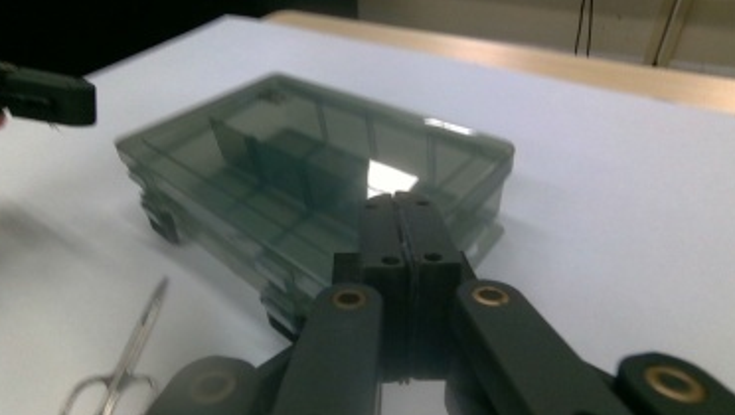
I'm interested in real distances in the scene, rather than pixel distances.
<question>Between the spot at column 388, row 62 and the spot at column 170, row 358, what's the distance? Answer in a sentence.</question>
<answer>I'd say 33.7 cm.</answer>
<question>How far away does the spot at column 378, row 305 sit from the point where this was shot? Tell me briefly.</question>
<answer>Depth: 6.9 cm.</answer>
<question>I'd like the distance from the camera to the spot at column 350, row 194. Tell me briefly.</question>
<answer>About 25.8 cm from the camera.</answer>
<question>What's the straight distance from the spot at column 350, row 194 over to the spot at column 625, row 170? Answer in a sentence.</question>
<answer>It's about 17.4 cm.</answer>
